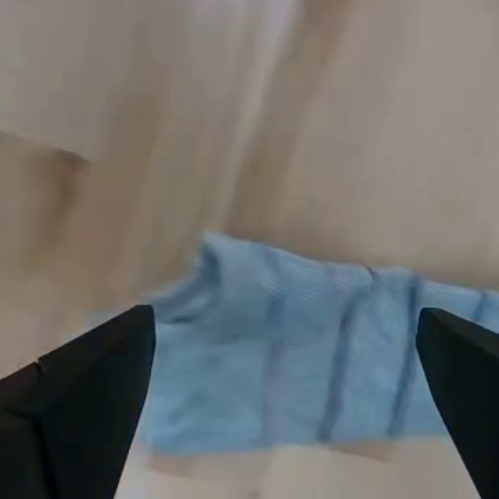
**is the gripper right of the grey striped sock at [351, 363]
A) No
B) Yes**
A) No

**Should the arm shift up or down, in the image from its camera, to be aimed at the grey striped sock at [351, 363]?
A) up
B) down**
B) down

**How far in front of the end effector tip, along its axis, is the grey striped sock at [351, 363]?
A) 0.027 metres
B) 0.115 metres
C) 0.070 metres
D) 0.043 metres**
D) 0.043 metres

